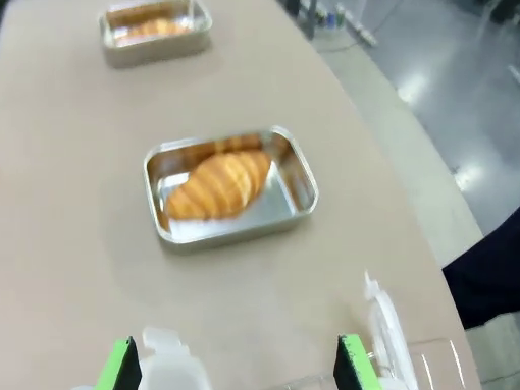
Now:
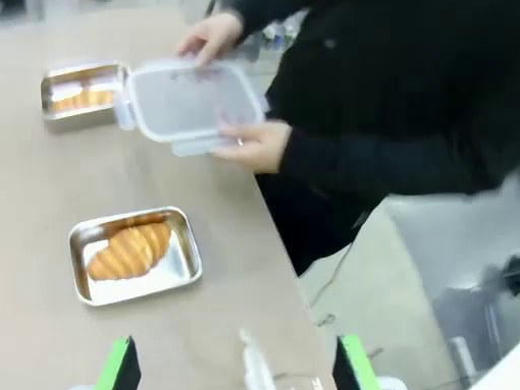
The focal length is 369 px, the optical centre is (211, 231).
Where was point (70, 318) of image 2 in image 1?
[144, 266]
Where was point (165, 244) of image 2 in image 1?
[265, 175]
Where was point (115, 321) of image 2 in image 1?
[204, 269]
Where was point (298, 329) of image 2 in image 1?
[424, 277]
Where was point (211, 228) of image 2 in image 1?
[314, 161]
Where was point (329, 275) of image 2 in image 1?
hidden
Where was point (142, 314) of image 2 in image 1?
[238, 259]
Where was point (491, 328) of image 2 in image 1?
out of view
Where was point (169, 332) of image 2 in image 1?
[275, 281]
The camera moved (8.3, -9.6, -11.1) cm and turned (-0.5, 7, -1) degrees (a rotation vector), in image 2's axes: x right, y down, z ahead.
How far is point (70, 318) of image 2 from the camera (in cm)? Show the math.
In image 1: (144, 266)
Lens distortion: too large to triangulate
Estimated depth ≈ 51.9 cm
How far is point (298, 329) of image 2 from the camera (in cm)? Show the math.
In image 1: (424, 277)
Lens distortion: too large to triangulate
Estimated depth ≈ 56.5 cm
